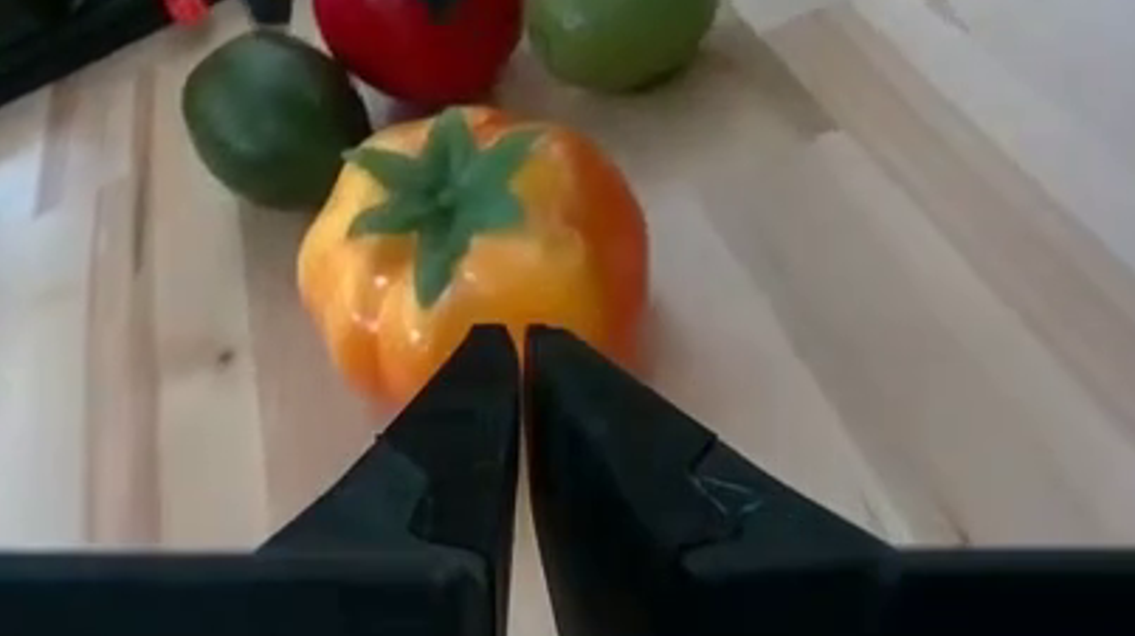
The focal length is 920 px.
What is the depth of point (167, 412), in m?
0.265
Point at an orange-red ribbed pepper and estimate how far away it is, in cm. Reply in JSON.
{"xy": [480, 226], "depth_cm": 18.2}
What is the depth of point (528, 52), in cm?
30.8
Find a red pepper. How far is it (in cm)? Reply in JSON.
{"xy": [423, 57], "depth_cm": 28.0}
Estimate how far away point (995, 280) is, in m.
0.201
